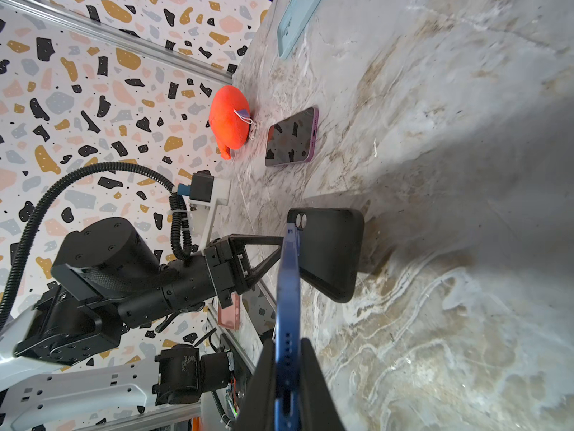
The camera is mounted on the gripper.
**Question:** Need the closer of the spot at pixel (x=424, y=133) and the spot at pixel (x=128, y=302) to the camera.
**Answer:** spot at pixel (x=424, y=133)

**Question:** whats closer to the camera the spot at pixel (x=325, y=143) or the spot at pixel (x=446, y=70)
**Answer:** spot at pixel (x=446, y=70)

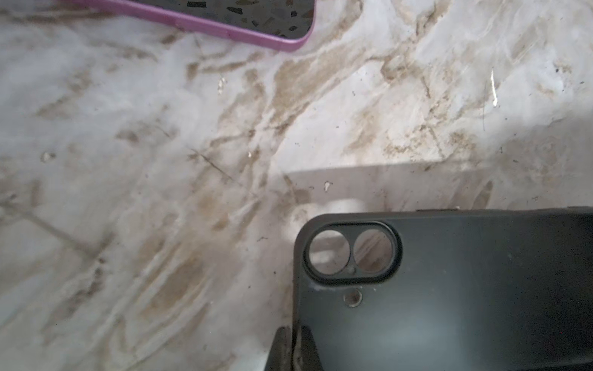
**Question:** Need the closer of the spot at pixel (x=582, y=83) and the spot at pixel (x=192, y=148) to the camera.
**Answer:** spot at pixel (x=192, y=148)

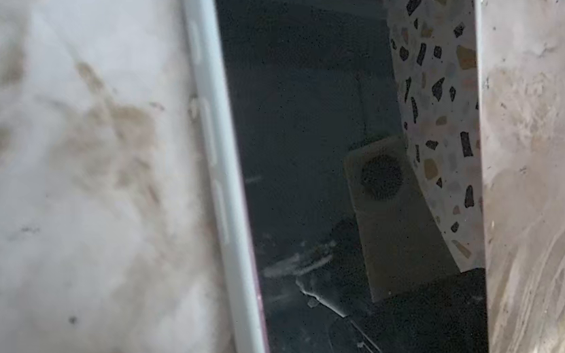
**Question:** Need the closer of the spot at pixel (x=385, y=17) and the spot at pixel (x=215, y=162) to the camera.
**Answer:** spot at pixel (x=215, y=162)

